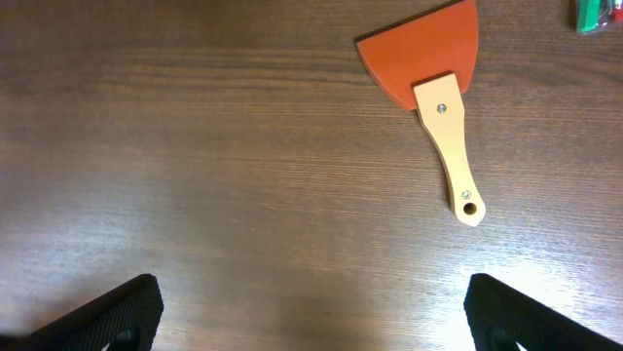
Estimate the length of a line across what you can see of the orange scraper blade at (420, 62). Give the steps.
Real size ≈ 8.5 cm
Endpoints: (376, 80), (477, 41)
Size in pixels = √((477 − 376)² + (80 − 41)²) = 108 px
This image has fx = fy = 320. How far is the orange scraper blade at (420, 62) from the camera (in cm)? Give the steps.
Distance = focal length × real size / size in pixels = 320 × 8.5 / 108 = 25.2 cm
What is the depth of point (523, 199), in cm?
27.6
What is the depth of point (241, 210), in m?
0.323
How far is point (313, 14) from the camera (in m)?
0.282
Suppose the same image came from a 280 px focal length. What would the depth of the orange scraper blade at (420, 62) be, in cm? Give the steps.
Distance = focal length × real size / size in pixels = 280 × 8.5 / 108 = 22.0 cm
